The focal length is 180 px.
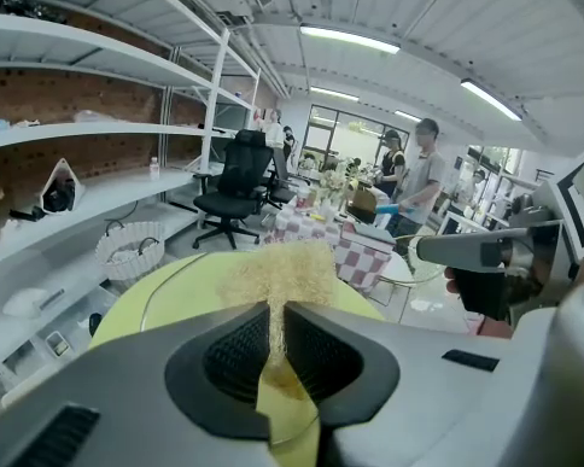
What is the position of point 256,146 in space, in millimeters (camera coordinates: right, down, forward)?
(-361, -900, 1726)

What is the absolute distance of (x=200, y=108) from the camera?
6.332ft

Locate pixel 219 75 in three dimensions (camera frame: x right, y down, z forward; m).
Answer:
(-0.634, -1.416, 1.195)

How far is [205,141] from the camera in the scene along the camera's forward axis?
144.3 cm

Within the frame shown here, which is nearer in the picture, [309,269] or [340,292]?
[309,269]

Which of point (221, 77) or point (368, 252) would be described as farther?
point (221, 77)

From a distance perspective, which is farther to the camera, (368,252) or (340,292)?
(368,252)

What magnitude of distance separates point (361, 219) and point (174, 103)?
2.217m

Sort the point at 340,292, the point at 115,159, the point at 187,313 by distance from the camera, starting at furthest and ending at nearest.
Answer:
1. the point at 115,159
2. the point at 340,292
3. the point at 187,313

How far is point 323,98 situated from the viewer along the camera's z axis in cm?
437.1

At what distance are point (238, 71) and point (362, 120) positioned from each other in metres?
4.011

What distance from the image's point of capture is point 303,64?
3.092 m

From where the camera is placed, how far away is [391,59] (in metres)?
2.070

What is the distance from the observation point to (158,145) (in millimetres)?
1475

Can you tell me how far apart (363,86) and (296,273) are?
4898mm

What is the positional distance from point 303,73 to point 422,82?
2592 millimetres

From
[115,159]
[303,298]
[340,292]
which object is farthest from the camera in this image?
[115,159]

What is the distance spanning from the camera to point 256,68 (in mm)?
2799

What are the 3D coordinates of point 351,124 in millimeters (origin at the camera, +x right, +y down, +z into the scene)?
(1770, -3049, 4575)

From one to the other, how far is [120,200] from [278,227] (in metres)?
0.951

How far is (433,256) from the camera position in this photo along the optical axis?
151 millimetres

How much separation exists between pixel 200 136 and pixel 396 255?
9.138 feet

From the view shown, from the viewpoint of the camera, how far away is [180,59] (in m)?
1.197
